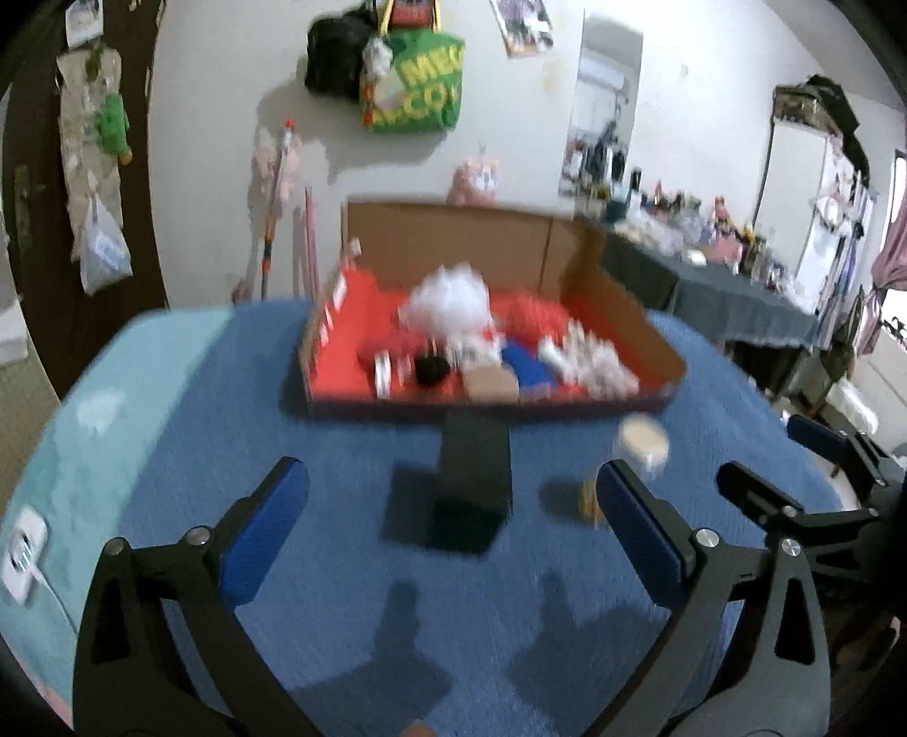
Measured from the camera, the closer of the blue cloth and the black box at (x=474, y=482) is the black box.
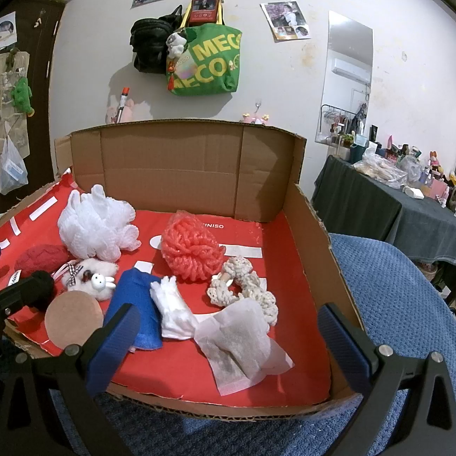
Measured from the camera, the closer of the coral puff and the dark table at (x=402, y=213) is the coral puff.
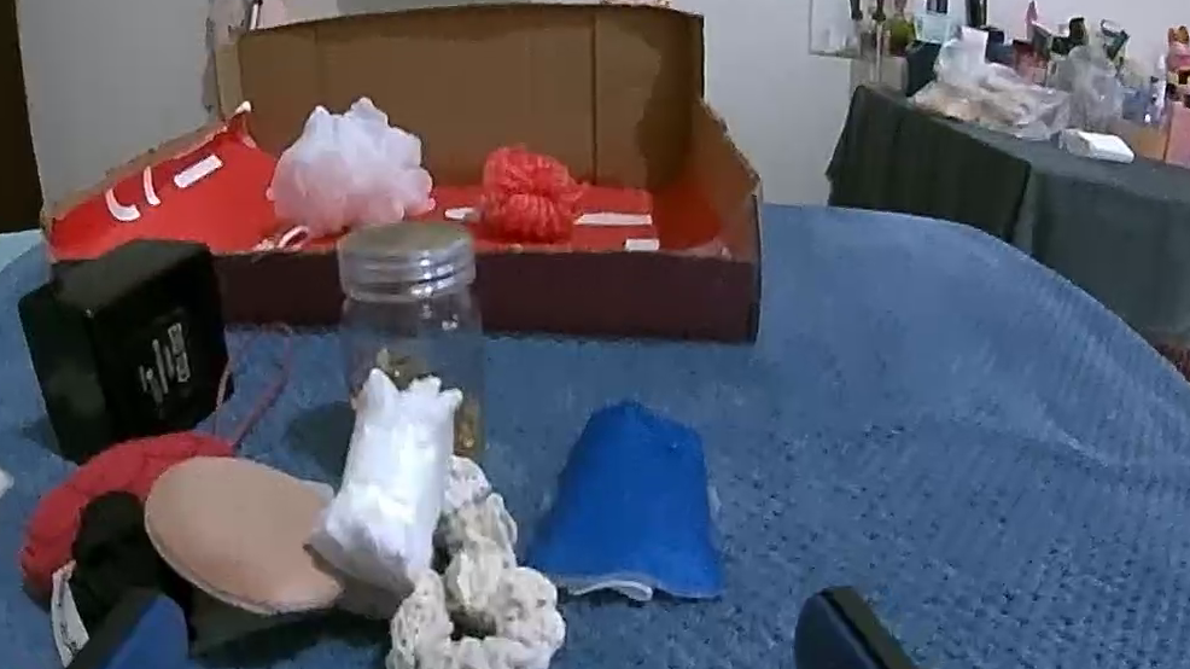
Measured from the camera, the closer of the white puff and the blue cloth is the blue cloth.
